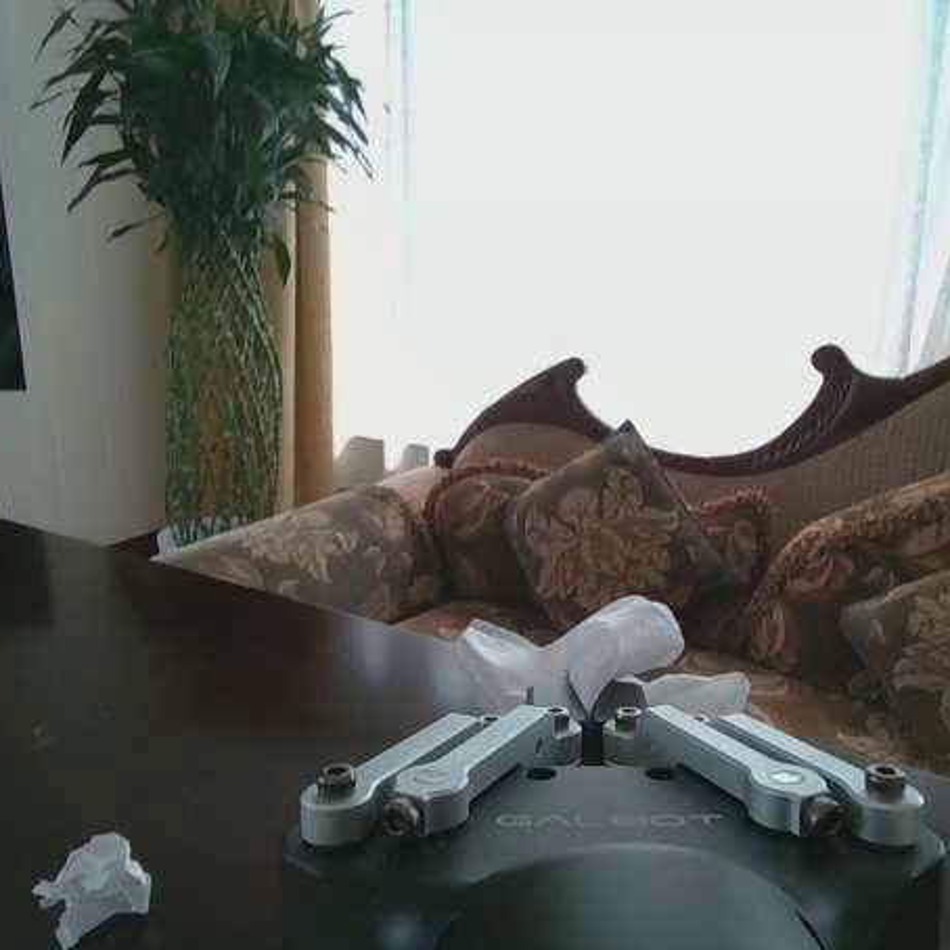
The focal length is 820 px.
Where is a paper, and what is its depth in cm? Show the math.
Pixel: (101, 884)
Edge pixels: (74, 851), (107, 916)
Size in pixels = √((107 - 74)² + (916 - 851)²) = 73 px
Physical size ≈ 3.1 cm
Distance = focal length · physical size / size in pixels = 820 · 3.1 / 73 = 34.8 cm
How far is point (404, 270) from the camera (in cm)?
264.0
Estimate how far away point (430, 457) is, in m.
2.722
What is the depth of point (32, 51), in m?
2.289
